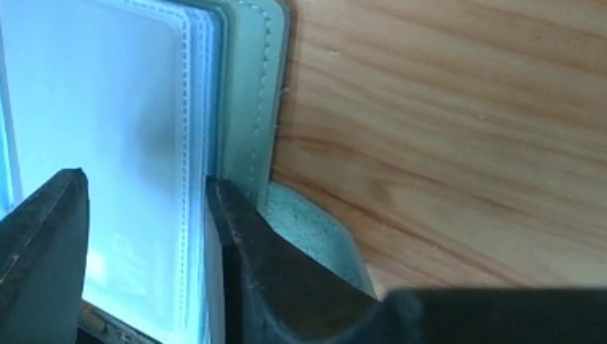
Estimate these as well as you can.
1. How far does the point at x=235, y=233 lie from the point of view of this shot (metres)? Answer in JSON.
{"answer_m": 0.107}
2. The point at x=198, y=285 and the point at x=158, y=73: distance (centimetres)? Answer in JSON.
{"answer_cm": 5.3}
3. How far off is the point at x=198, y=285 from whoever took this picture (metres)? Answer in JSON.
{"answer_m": 0.165}
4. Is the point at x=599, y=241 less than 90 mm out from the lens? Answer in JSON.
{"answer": false}
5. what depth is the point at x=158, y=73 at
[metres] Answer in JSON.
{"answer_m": 0.140}
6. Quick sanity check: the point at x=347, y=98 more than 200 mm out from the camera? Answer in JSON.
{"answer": false}
